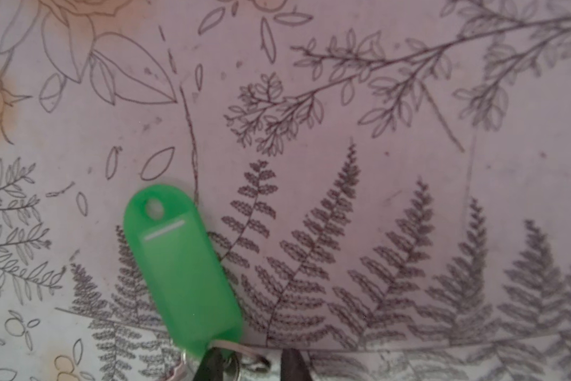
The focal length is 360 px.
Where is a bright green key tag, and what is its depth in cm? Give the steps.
Pixel: (177, 259)
Endpoints: (147, 284), (216, 254)
Size in the image = √((216 − 147)² + (284 − 254)²) = 75 px
Real size ≈ 1.9 cm
Depth = focal length × real size / size in the image = 360 × 1.9 / 75 = 9.1 cm
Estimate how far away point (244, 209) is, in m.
0.095
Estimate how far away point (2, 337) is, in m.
0.117
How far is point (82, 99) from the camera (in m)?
0.097
